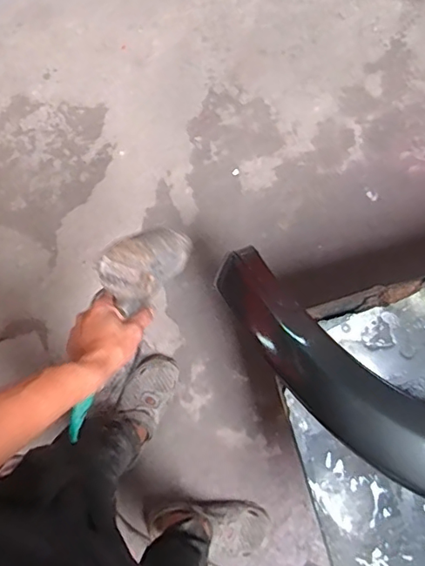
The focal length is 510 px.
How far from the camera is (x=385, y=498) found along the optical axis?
903mm

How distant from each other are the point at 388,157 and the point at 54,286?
0.922 m

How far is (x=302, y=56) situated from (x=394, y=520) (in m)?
1.086

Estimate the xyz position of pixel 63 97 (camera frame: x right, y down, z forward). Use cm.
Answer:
(-39.5, -49.4, 130.2)

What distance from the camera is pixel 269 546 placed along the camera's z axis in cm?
125.2

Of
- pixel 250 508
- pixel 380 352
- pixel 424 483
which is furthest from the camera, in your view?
pixel 250 508

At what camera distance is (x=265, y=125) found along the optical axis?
1.318m

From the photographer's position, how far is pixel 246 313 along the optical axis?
1.250 metres

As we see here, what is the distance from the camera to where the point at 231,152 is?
131.4 cm

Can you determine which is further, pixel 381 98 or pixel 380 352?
pixel 381 98

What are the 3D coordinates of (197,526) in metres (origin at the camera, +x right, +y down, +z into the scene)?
(-0.031, 0.483, 1.122)

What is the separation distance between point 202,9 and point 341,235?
2.361ft

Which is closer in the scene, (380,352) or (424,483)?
(424,483)

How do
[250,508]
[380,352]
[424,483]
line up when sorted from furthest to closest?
[250,508], [380,352], [424,483]

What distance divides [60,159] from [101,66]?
27.2cm

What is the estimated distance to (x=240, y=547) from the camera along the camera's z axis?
4.059ft

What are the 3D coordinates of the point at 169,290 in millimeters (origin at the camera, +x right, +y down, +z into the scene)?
(-108, 12, 1296)

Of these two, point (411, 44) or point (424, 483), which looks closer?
point (424, 483)

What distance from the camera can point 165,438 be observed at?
1.281 meters

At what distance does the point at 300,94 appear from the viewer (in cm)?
132.0

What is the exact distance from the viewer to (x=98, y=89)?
4.261 ft

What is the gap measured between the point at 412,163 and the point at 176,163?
620mm

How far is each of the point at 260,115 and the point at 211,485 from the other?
0.922 m
